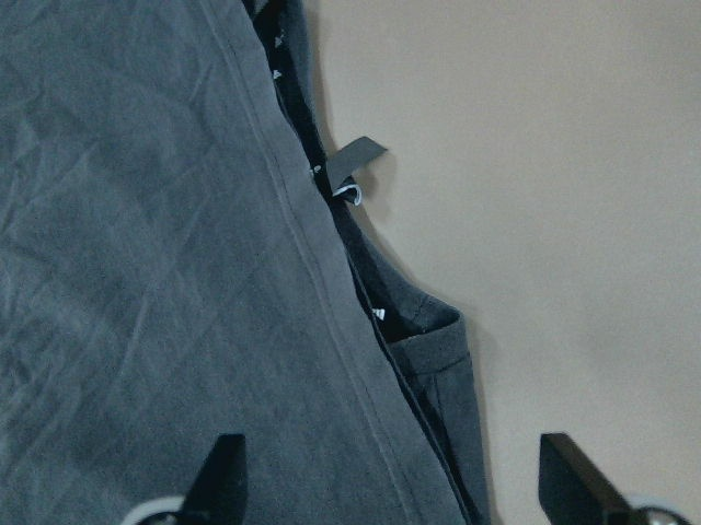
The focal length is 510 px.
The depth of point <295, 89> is 261 millimeters.
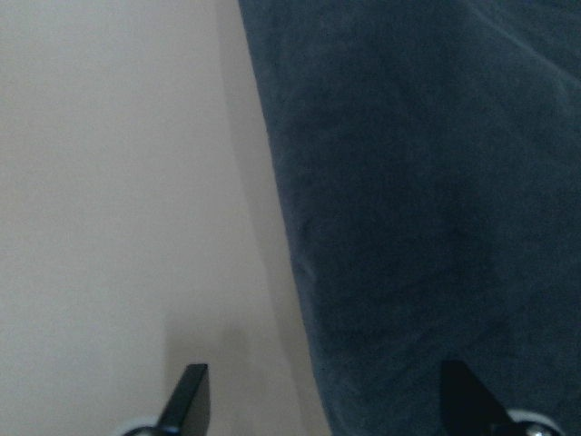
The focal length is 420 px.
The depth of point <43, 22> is 212 millimeters.
